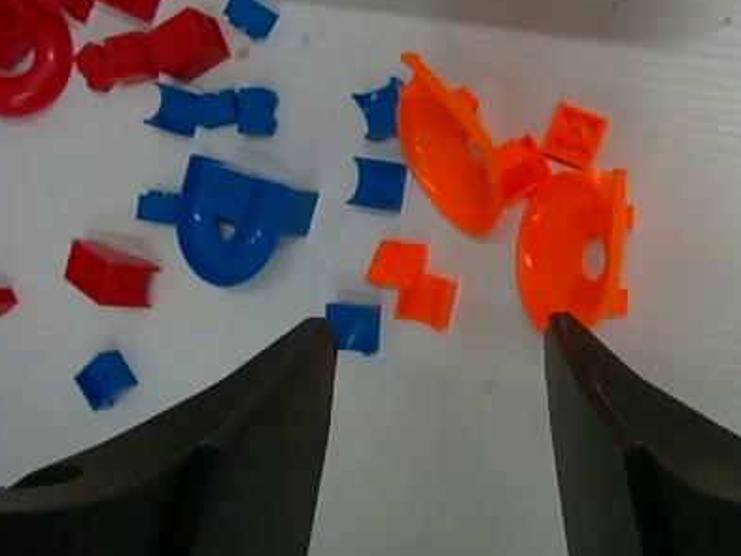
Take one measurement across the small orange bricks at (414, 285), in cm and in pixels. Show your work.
Actual size ≈ 3.5 cm
Edge pixels: (380, 242), (447, 326)
Size in pixels = √((447 − 380)² + (326 − 242)²) = 107 px
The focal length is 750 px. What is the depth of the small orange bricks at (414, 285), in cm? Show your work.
Depth = focal length × actual size / size in pixels = 750 × 3.5 / 107 = 24.5 cm
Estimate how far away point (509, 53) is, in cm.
23.4
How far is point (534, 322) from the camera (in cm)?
22.7
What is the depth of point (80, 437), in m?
0.283
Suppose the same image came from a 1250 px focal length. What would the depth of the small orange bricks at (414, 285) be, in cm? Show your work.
Depth = focal length × actual size / size in pixels = 1250 × 3.5 / 107 = 40.9 cm
